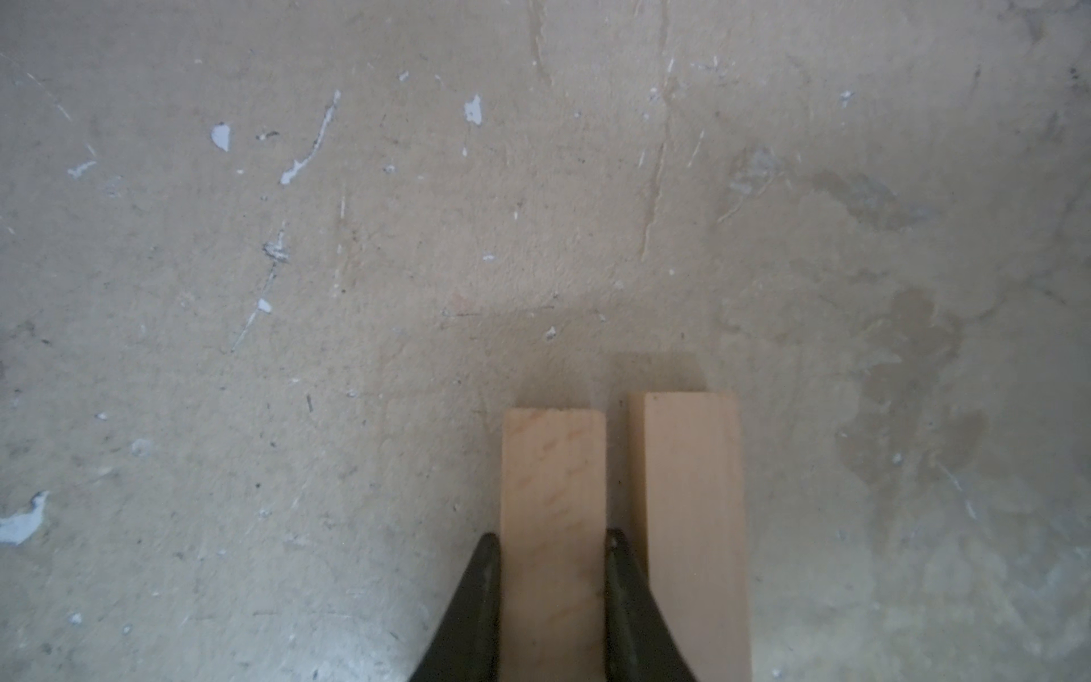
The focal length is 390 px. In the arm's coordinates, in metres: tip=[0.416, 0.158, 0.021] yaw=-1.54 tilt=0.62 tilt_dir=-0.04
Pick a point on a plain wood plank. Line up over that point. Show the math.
Plain wood plank: at (552, 472)
Spot straight below the gripper: (540, 558)
Gap right in the image ≈ 0.003 m
Gap up in the image ≈ 0.021 m
Image right, in the arm's axes = (cos(yaw), sin(yaw)) = (cos(-1.54), sin(-1.54)) = (0.031, -1.000)
Image up, in the arm's axes = (-sin(yaw), cos(yaw)) = (1.000, 0.031)
Move = gap right * image right + gap up * image up = 0.003 * (0.031, -1.000) + 0.021 * (1.000, 0.031) = (0.021, -0.002) m
Goal = tip + move = (0.416, 0.158) + (0.021, -0.002) = (0.437, 0.156) m
Length of the move = sqrt(0.021^2 + (-0.002)^2) = 0.021 m
Already lined up (within 0.02 m)? 0.021 >= 0.02, so no
